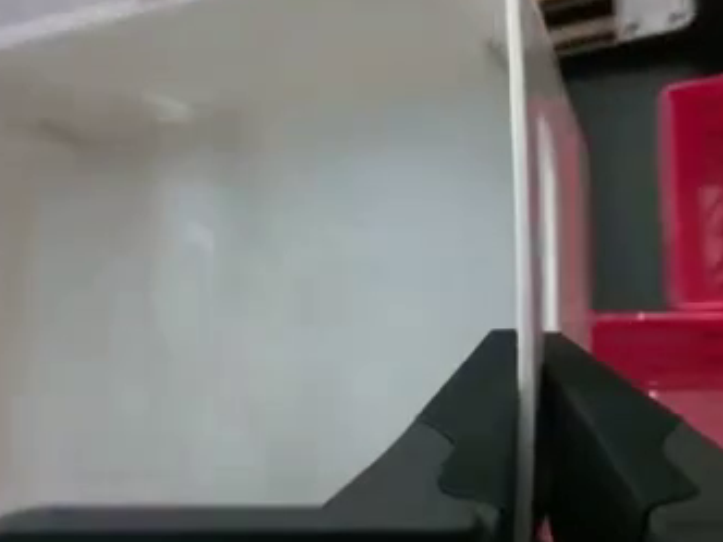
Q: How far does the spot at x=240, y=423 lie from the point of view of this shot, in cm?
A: 22.7
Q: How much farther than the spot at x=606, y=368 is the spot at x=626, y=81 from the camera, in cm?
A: 40.2
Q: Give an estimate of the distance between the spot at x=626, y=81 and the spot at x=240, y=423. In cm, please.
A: 39.4
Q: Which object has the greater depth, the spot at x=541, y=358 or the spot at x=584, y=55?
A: spot at x=584, y=55
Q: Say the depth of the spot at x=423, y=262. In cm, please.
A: 20.2
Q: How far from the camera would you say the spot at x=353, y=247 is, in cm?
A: 21.7
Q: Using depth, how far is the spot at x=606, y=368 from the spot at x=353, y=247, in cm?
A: 13.6
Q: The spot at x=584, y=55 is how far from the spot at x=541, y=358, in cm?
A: 48.5
